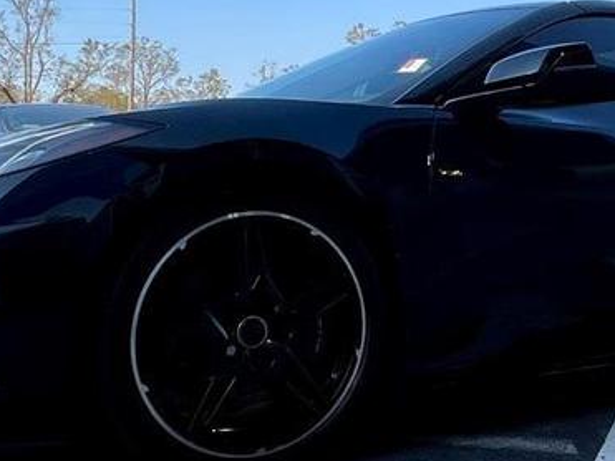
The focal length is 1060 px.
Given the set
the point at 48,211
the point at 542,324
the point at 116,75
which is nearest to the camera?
the point at 48,211

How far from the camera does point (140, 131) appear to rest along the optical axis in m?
2.57

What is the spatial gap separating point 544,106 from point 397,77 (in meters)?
0.45

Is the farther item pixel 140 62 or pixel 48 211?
pixel 140 62

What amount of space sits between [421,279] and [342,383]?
0.34 m

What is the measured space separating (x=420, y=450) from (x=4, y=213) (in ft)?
4.23

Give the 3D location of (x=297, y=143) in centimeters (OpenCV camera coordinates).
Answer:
(-2, -22, 268)

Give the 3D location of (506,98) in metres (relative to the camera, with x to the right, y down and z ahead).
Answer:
(0.56, -0.37, 2.94)

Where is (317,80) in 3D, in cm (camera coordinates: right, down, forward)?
(3, -50, 350)

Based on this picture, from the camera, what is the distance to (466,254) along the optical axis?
2848 mm

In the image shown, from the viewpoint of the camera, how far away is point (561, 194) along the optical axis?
2.96 meters

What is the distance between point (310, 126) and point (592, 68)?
3.09ft

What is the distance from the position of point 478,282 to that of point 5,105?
21.5 feet

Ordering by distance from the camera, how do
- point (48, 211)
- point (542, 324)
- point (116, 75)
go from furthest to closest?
point (116, 75) > point (542, 324) > point (48, 211)

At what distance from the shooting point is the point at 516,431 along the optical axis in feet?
10.3

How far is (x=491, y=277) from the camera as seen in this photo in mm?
2879

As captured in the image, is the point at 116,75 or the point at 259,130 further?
the point at 116,75

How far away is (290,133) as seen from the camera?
2681mm

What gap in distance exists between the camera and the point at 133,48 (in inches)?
1525

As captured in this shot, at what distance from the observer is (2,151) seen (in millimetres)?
2659

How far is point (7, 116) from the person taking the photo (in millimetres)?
8473

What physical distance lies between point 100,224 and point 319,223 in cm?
55
